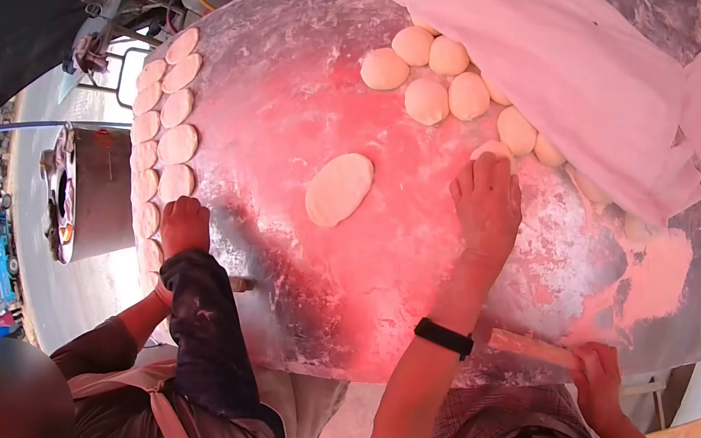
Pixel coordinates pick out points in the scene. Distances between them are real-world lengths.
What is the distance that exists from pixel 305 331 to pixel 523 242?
0.389m

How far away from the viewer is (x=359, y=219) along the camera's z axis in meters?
0.482

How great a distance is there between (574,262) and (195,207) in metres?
0.629

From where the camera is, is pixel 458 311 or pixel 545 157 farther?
pixel 545 157

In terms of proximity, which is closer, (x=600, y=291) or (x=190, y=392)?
(x=190, y=392)

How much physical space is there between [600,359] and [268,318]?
0.554 metres

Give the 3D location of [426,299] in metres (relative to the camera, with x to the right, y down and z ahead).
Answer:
(0.111, 0.120, 0.448)

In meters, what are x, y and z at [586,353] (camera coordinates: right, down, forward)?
(0.306, 0.174, 0.301)

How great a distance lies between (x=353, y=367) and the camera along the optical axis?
49.3 cm

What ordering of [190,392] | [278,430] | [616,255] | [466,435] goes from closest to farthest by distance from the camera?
[190,392] → [616,255] → [466,435] → [278,430]

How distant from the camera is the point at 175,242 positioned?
47.7 cm

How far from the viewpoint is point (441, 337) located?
324mm

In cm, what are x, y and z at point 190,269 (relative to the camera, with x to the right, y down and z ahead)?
(-24.7, 6.9, 43.2)

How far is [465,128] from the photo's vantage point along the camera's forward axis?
16.66 inches

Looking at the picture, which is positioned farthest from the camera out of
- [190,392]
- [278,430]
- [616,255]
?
[278,430]

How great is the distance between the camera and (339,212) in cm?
48.8

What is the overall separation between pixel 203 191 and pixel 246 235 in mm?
150

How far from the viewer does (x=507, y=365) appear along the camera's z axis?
39.8cm

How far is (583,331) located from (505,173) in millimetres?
276

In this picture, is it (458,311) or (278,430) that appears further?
(278,430)

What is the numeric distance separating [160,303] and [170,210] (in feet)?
0.750

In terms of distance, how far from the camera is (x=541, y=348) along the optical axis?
1.067 ft

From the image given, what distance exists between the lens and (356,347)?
49.0 centimetres
